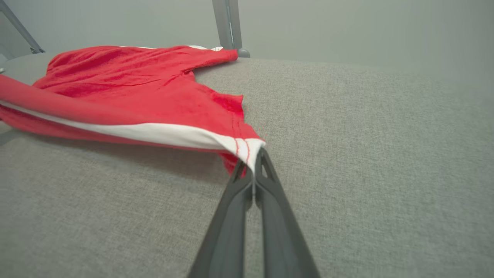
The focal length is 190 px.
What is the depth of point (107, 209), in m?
0.149
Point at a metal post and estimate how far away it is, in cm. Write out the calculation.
Pixel: (227, 24)
Edges: (217, 31), (240, 26)
Size in the image = sqrt((240 - 217)**2 + (31 - 26)**2) = 24 px
Actual size ~ 7.4 cm
Distance = focal length * actual size / size in the image = 190 * 7.4 / 24 = 58.6 cm
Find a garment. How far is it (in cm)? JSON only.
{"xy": [127, 92], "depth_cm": 23.0}
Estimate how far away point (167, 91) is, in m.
0.224
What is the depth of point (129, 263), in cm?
12.6
